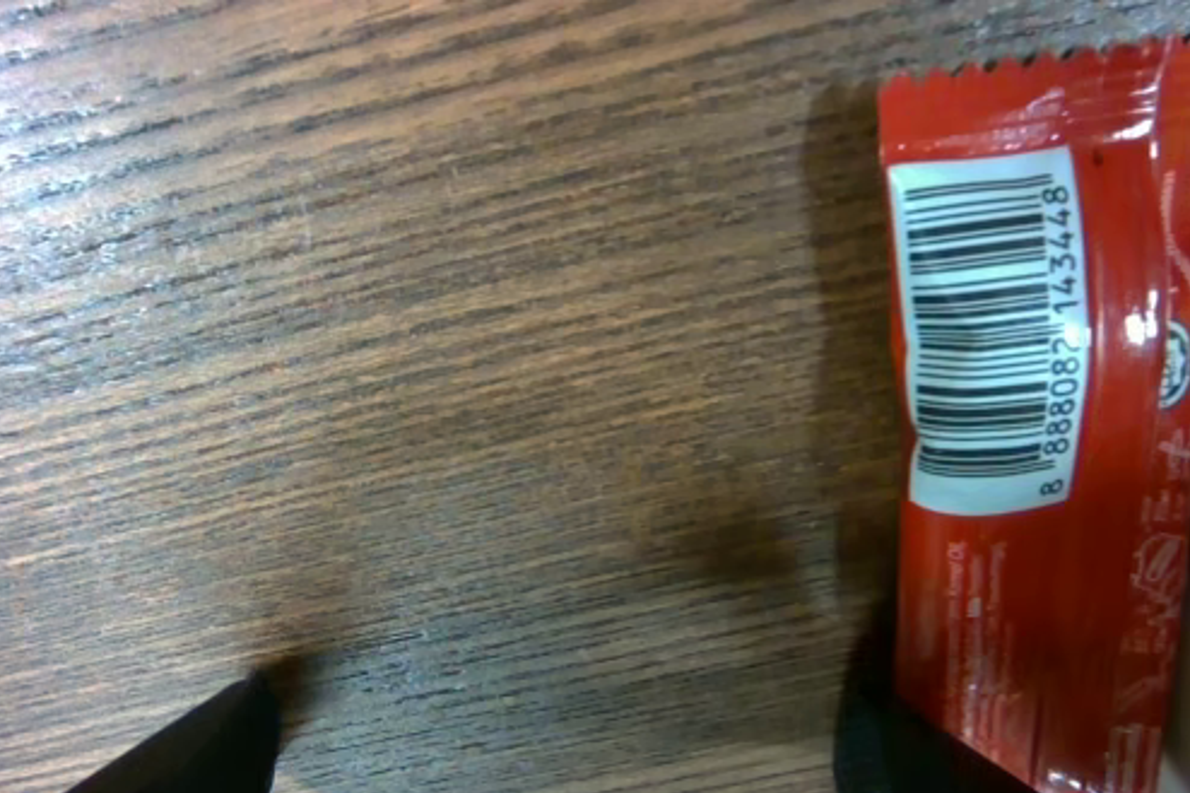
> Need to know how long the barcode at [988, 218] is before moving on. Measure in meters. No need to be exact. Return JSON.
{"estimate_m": 0.03}
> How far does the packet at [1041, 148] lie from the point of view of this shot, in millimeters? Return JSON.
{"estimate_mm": 67}
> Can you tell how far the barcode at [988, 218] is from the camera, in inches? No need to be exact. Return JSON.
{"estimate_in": 3}
